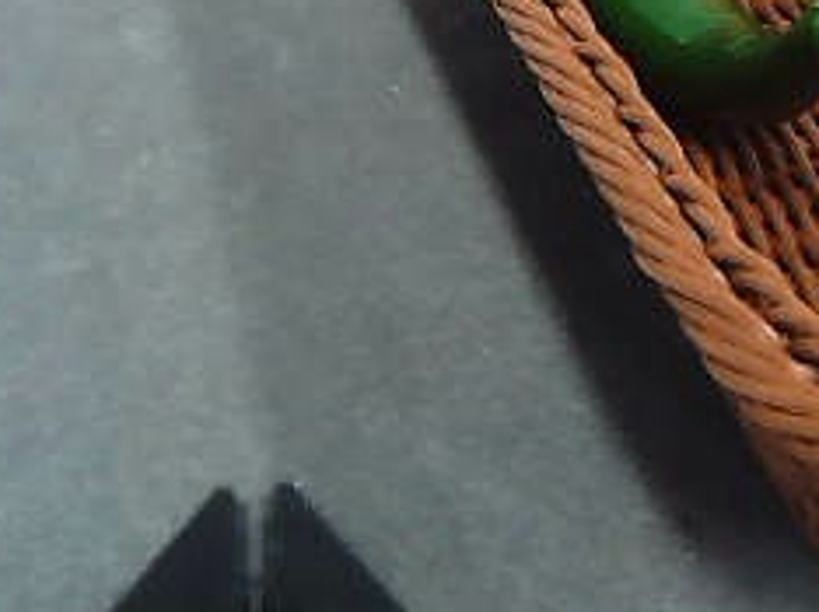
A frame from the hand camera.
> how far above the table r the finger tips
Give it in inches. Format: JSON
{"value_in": 5}
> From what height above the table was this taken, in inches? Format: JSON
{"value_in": 9}
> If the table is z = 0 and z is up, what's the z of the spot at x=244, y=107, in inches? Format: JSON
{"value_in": 0}
